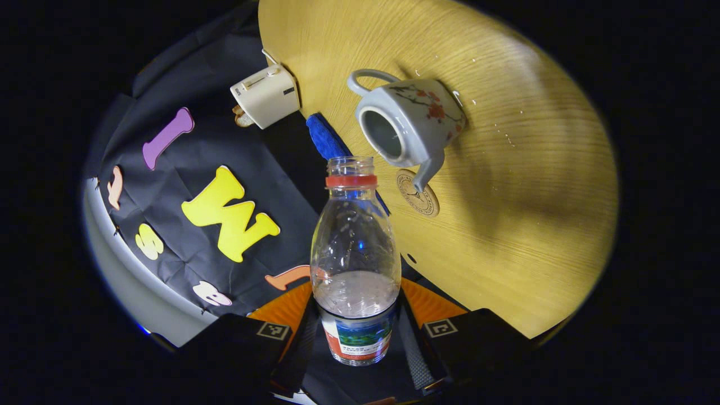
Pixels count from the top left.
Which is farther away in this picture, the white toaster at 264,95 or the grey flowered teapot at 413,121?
white toaster
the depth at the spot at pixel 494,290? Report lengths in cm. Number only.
27.2
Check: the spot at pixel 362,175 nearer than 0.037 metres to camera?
no
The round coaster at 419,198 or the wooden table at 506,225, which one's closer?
wooden table
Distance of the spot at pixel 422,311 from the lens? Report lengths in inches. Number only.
3.2
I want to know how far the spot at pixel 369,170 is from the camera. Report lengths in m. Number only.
0.094
